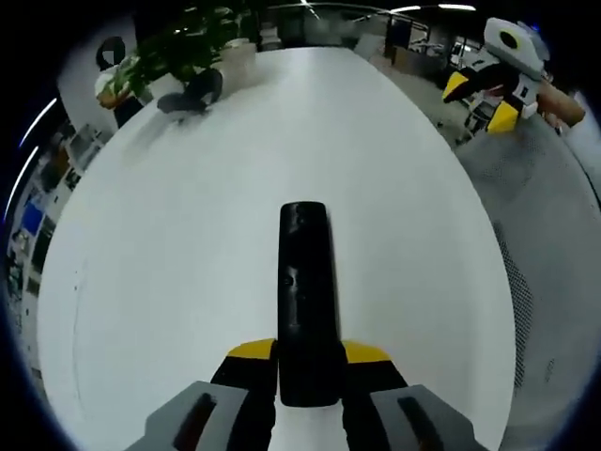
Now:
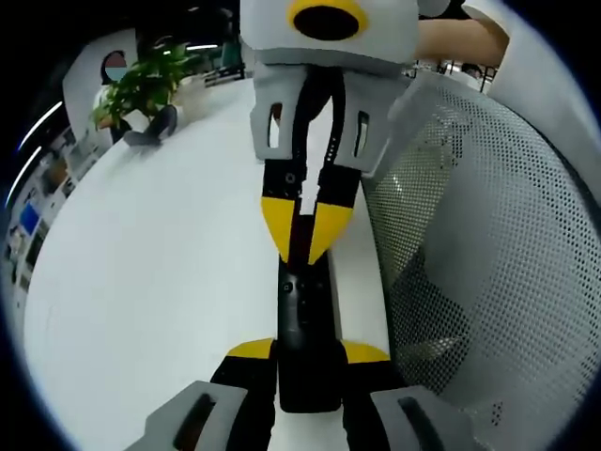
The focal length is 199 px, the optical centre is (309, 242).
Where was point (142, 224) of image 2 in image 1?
[233, 203]
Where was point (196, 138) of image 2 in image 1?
[260, 105]
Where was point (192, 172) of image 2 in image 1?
[287, 141]
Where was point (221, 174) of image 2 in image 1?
[332, 147]
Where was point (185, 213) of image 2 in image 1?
[310, 190]
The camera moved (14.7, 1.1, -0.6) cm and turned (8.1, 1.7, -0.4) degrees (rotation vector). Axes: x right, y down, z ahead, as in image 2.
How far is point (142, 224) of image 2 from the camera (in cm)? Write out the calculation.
Match in image 1: (233, 203)
Lens distortion: too large to triangulate
Estimated depth ≈ 20.1 cm
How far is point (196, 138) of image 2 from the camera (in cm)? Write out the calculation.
Match in image 1: (260, 105)
Lens distortion: too large to triangulate
Estimated depth ≈ 33.9 cm
